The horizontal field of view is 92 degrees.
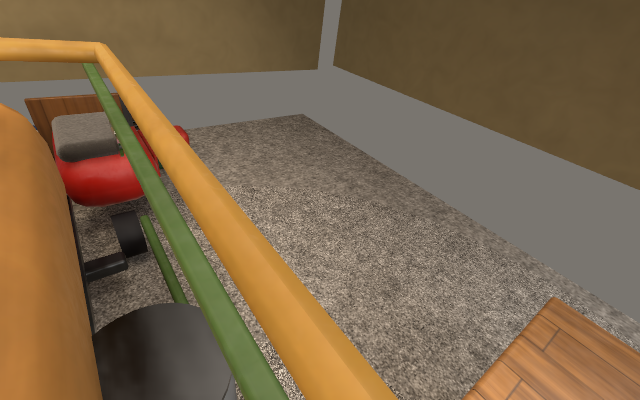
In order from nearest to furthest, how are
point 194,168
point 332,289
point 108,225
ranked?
point 194,168 < point 332,289 < point 108,225

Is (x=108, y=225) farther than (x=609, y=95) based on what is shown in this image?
No

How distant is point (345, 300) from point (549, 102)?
4252mm

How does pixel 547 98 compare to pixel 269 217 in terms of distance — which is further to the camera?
pixel 547 98

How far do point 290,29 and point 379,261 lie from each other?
17.779 feet

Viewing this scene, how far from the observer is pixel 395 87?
241.93 inches

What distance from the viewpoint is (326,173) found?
10.274 ft

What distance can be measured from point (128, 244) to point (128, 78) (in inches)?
57.56

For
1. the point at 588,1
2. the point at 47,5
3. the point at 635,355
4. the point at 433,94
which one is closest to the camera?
the point at 635,355

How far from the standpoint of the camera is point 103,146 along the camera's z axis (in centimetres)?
184.0

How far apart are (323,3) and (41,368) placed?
7004 millimetres

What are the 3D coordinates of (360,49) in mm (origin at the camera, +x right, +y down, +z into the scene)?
(866, -3216, 6598)

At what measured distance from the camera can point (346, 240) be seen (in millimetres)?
2340

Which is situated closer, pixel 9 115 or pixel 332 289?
pixel 9 115

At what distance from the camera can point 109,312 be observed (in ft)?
5.38

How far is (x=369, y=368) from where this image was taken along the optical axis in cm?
21.9

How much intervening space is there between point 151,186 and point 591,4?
517.8 centimetres

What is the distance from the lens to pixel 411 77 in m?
5.80

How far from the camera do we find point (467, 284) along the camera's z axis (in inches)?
83.64

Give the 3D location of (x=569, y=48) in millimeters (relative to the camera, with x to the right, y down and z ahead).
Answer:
(3156, -1916, 3905)

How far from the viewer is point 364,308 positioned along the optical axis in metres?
1.86

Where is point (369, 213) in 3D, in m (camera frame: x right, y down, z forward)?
(0.427, 0.116, 2.660)

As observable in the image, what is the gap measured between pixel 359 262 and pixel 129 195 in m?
1.59
